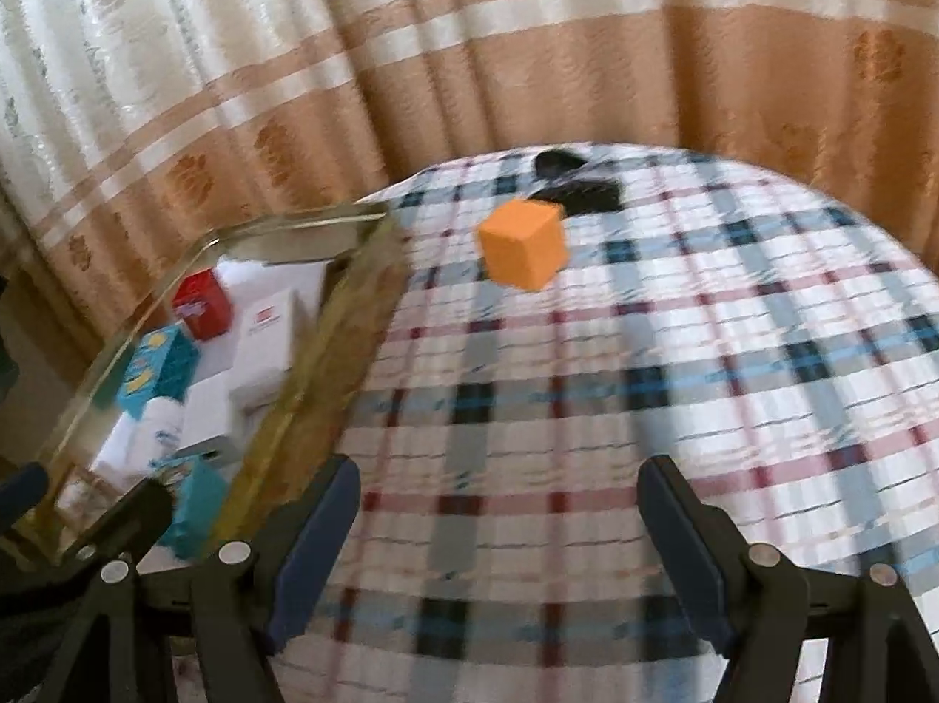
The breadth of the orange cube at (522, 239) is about 0.049 metres.
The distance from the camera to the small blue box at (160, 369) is 0.229 metres.
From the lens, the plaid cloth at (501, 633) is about 0.138 metres away.
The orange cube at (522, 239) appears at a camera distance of 0.241 metres.
